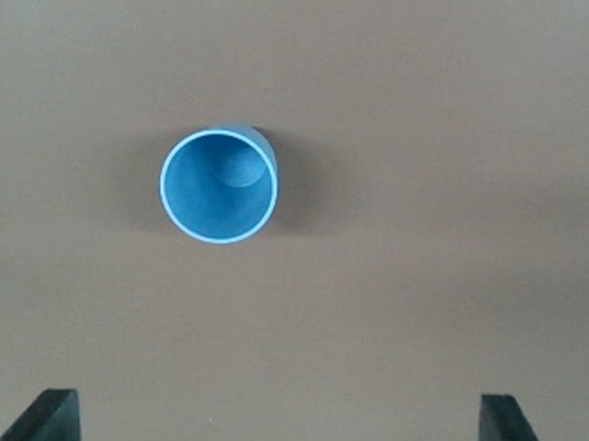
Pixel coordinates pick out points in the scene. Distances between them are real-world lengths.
Question: How much is the distance from the spot at pixel (166, 233) to the spot at pixel (528, 316)?
Answer: 0.318 m.

Question: Locate the cup with one point.
Answer: (221, 186)

